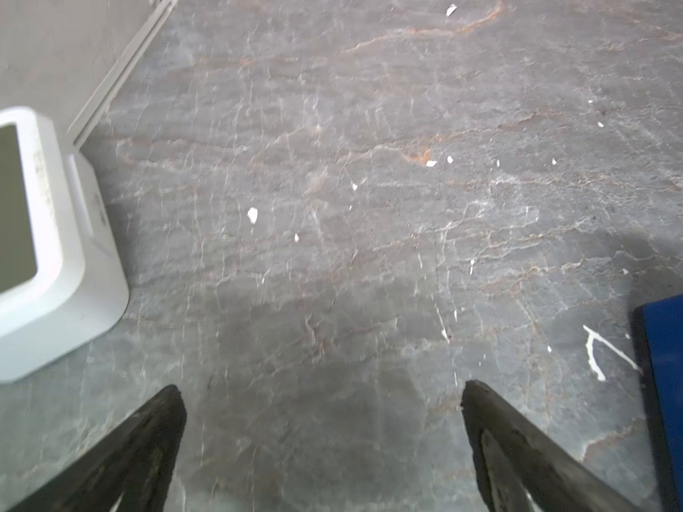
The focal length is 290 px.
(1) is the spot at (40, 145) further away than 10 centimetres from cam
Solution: Yes.
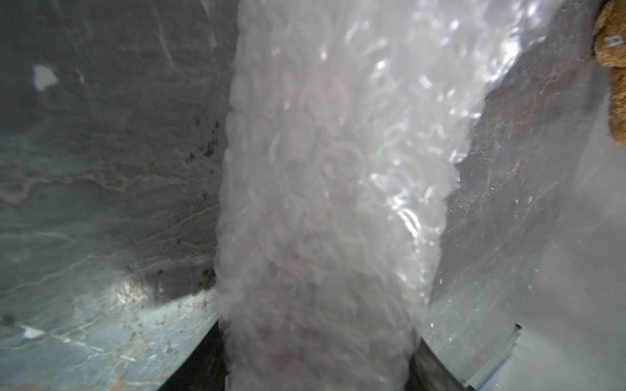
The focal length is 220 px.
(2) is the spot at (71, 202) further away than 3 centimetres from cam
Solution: Yes.
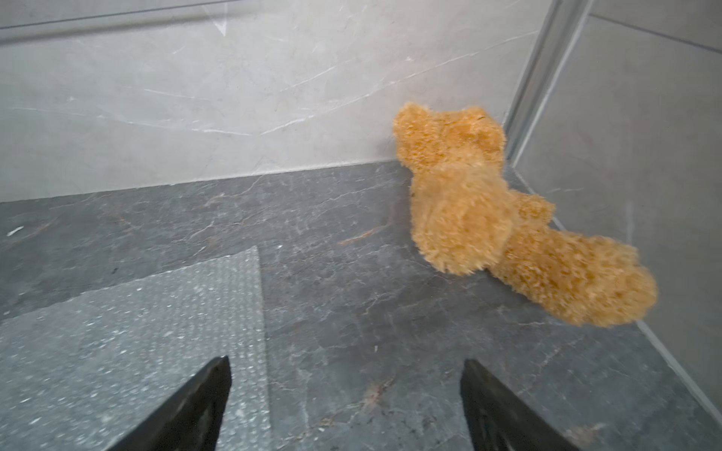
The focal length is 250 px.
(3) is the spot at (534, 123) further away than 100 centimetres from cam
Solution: No.
